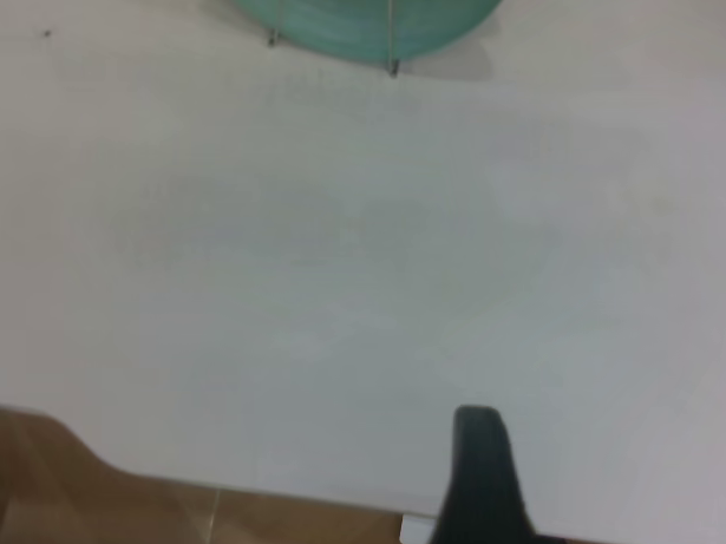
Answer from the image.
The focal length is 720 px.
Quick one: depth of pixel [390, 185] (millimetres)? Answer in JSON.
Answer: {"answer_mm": 466}
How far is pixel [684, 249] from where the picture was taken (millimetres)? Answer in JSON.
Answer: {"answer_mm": 464}
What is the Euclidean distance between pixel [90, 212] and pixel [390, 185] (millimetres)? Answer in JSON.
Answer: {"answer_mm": 187}
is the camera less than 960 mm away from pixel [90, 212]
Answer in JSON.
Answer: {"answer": true}
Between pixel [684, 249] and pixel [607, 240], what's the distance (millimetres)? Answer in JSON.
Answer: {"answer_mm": 49}
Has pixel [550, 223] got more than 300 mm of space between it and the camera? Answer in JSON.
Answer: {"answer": true}
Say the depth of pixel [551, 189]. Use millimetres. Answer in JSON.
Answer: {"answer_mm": 473}
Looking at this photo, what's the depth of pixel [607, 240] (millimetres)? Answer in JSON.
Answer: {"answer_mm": 462}
